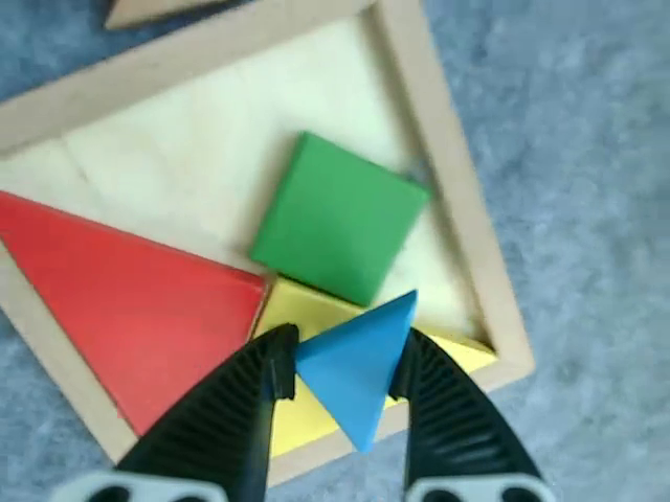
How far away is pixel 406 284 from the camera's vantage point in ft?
0.43

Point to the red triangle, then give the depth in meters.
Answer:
[137, 315], 0.117 meters

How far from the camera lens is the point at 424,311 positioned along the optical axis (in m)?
0.14

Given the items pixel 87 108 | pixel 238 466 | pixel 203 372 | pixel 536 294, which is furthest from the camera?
pixel 536 294

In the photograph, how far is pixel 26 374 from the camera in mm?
126

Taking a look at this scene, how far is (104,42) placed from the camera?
106 millimetres

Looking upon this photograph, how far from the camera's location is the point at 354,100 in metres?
0.12

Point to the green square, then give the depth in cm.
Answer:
(337, 220), 11.8 cm

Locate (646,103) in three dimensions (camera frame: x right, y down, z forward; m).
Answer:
(0.084, -0.042, 0.132)

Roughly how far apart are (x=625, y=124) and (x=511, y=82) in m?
0.04

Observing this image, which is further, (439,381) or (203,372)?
(203,372)

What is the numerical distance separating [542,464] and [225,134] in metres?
0.15

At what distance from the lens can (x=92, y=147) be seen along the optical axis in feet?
0.36

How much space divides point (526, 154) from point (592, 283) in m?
0.05

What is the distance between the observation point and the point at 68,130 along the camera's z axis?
0.11m

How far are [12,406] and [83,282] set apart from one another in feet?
0.16

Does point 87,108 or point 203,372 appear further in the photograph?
point 203,372

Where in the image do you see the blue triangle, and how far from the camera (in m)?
[356,366], 0.106 m

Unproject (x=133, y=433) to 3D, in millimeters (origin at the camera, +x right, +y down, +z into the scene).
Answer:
(-58, 49, 128)

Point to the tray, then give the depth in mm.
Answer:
[450, 178], 121 mm

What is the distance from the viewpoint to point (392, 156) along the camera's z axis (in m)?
0.12
